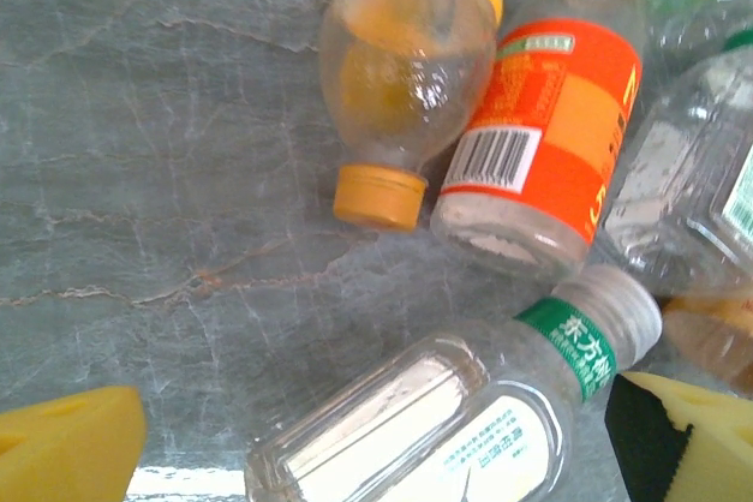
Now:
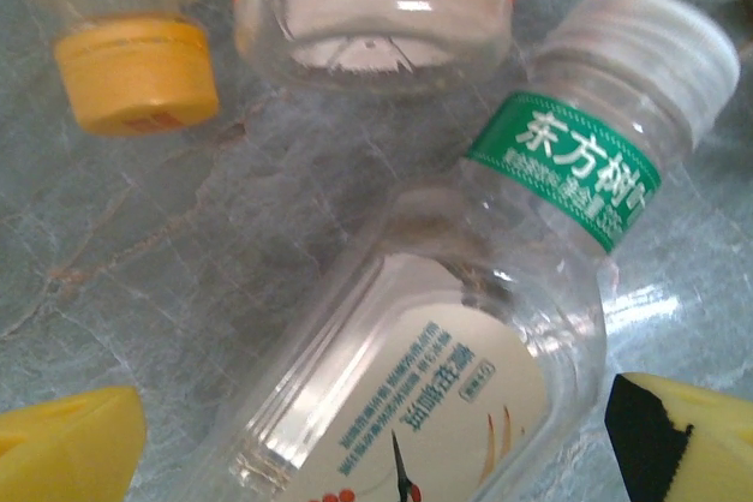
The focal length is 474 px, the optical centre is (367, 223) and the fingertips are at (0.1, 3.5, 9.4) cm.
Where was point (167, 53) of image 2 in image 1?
[406, 194]
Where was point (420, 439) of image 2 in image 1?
[481, 475]
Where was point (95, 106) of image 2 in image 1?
[353, 204]
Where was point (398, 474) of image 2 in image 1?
[463, 492]
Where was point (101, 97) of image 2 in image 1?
[358, 202]
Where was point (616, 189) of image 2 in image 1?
[599, 373]
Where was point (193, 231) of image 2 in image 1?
[314, 288]
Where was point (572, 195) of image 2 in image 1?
[581, 367]
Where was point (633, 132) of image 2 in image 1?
[613, 345]
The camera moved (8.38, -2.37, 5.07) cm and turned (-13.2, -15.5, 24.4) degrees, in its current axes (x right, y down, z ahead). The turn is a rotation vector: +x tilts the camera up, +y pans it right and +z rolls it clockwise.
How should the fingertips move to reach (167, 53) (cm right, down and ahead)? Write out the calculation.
Match in image 1: (406, 194)
Lens distortion: small
Corrected for the turn = (406, 194) rotated by (13.2, 15.5, -24.4) degrees = (501, 34)
Shift in x = 501 - 167 = 334 px
Pixels from centre = 501 - 367 = 134 px
Depth = (focal length * move right - pixels from centre * move ahead) / shift = (474 * 8.38 - 134 * 5.07) / 334 = (3972.12 - 679.38) / 334 = 3292.74 / 334 = 9.9 cm
Right of the camera = (x - centre x) * depth / focal length = (167 - 367) * 9.9 / 474 = -4.2 cm
Down from the camera = (y - centre y) * depth / focal length = (53 - 223) * 9.9 / 474 = -3.6 cm
From the fingertips = (right, down, depth) - fingertips = (-4.2, -3.6, 9.9) - (0.1, 3.5, 9.4) = (-4.3, -7.1, 0.5) cm
If I closed now, would that point be between the fingertips? no
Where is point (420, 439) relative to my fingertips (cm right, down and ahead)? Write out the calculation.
Match in image 1: (481, 475)
Lens distortion: small
Corrected for the turn = (481, 475) rotated by (13.2, 15.5, -24.4) degrees = (691, 276)
Shift in x = 691 - 420 = 271 px
Pixels from centre = 691 - 367 = 324 px
Depth = (focal length * move right - pixels from centre * move ahead) / shift = (474 * 8.38 - 324 * 5.07) / 271 = (3972.12 - 1642.68) / 271 = 2329.44 / 271 = 8.6 cm
Right of the camera = (x - centre x) * depth / focal length = (420 - 367) * 8.6 / 474 = 1.0 cm
Down from the camera = (y - centre y) * depth / focal length = (439 - 223) * 8.6 / 474 = 3.9 cm
From the fingertips = (right, down, depth) - fingertips = (1.0, 3.9, 8.6) - (0.1, 3.5, 9.4) = (0.9, 0.4, -0.8) cm
If I closed now, would that point be between the fingertips? yes
